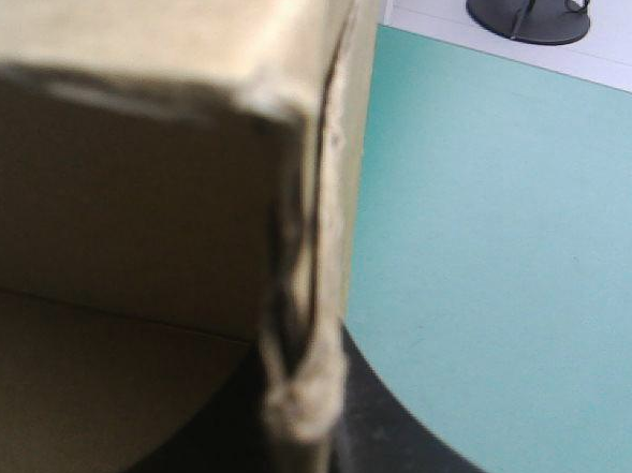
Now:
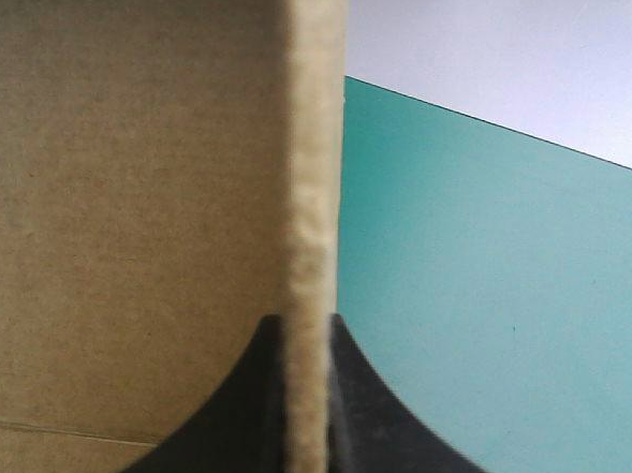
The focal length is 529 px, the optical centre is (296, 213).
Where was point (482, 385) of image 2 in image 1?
[536, 323]
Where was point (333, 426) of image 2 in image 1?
on the gripper
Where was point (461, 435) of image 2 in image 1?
[522, 392]
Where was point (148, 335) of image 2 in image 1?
out of view
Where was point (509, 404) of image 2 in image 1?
[579, 346]
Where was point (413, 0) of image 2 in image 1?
out of view
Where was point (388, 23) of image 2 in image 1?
out of view
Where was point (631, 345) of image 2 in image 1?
out of view
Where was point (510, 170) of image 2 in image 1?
[514, 89]
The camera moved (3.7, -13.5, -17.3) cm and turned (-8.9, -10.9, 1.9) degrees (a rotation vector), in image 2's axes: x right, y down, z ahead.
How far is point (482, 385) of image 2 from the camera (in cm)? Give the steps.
Same point in image 1: (536, 323)
Lens distortion: small
With the camera's turn undone = (536, 323) rotated by (8.9, 10.9, -1.9) degrees = (667, 236)
Disparity in x = 667 - 482 = 185 px
Pixels from centre = 667 - 296 = 371 px
Depth = (focal length * move right - pixels from centre * move ahead) / disparity = (529 * 3.7 - 371 * (-17.3)) / 185 = (1957.3 - (-6418.3)) / 185 = 8375.6 / 185 = 45.3 cm
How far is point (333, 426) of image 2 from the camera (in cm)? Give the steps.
Same point in image 1: it moves with the camera, so can't triangulate
Depth ≈ 7.8 cm
